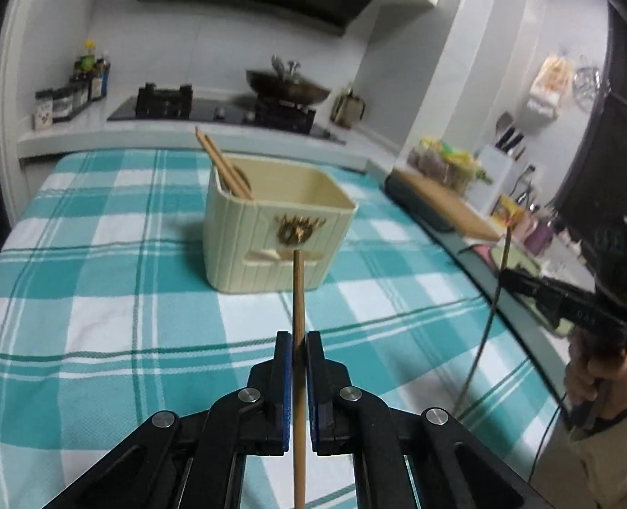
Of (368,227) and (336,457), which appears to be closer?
(336,457)

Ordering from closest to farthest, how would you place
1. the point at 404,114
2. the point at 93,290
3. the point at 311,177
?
1. the point at 93,290
2. the point at 311,177
3. the point at 404,114

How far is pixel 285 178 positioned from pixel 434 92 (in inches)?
34.23

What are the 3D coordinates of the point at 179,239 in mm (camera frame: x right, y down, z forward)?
(-187, -23, 359)

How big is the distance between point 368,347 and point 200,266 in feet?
0.77

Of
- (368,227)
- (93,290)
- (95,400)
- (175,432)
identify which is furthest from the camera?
(368,227)

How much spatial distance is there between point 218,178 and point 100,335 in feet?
0.67

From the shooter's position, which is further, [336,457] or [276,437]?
[336,457]

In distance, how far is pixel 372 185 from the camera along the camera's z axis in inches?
31.92

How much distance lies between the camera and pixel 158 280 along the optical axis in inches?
11.44

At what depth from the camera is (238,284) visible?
12.23 inches

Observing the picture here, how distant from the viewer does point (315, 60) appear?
1.07 meters

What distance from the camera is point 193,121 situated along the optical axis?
64.1 centimetres

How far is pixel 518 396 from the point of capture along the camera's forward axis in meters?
0.32

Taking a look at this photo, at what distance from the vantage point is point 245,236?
270 millimetres

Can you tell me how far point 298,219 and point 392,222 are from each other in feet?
1.37

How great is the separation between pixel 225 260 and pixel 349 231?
299mm

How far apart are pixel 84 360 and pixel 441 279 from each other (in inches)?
22.63

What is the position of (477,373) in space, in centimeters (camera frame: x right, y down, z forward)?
(25.0, 17.4, 33.9)

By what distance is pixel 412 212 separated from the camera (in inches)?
27.59

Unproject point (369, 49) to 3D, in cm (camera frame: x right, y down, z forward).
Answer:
(28.9, -101.2, 108.3)

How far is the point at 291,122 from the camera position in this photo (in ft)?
2.97

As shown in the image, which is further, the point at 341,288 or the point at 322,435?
the point at 341,288
